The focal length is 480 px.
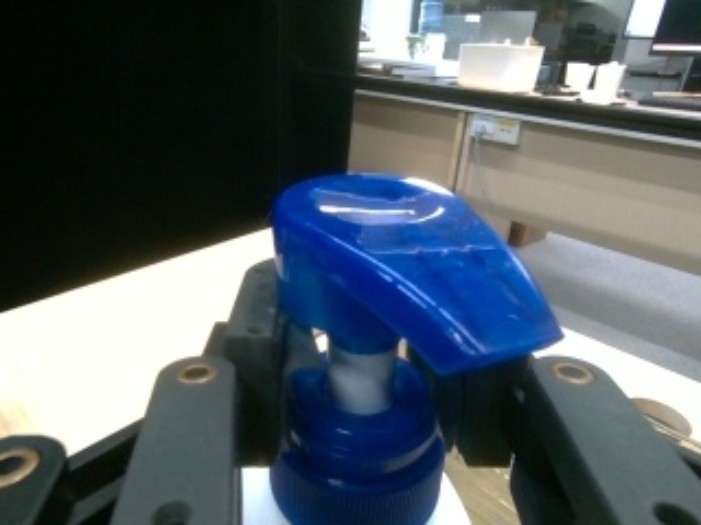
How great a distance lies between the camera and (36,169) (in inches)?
43.37

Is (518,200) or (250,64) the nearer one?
(250,64)

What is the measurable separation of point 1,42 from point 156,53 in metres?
0.38

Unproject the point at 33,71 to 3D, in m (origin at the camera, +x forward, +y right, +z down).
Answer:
(1.032, -0.729, -0.443)

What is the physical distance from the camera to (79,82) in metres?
1.12

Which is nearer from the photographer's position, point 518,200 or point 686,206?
point 686,206

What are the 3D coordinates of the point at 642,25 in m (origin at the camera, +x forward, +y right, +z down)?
(3.567, 2.079, -1.700)

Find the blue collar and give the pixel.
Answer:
[355,460]

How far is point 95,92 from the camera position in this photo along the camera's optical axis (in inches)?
45.51

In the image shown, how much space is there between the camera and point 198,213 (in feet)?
5.00

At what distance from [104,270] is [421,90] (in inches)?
40.45

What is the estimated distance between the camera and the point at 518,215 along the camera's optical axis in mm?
1687

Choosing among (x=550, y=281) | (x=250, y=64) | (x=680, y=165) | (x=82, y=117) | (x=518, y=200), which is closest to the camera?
(x=82, y=117)

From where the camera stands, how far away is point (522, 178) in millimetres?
1630

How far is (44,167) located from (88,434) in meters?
1.01

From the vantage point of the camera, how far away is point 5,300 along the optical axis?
1.15 metres

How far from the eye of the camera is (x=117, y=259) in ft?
4.46

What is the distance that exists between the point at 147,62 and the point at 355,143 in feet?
3.28
